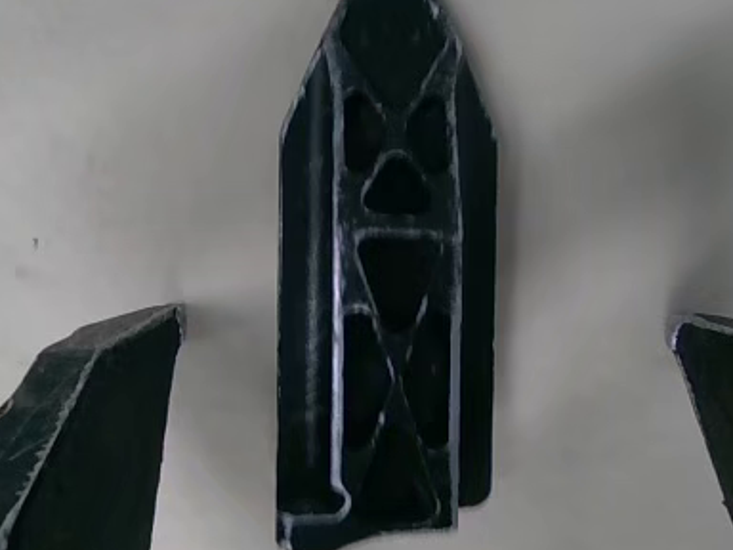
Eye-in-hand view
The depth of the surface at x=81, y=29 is 3.6 inches.
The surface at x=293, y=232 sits 3.5 inches from the camera.
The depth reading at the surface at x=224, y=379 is 3.8 inches.
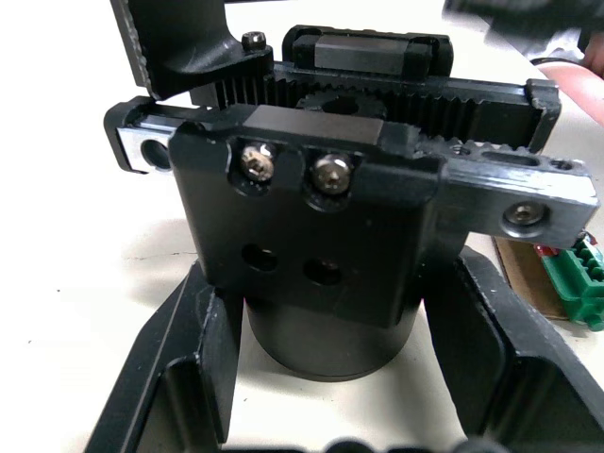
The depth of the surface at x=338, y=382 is 3.6 inches.
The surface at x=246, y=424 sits 3.3 inches from the camera.
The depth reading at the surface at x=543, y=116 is 2.5 inches.
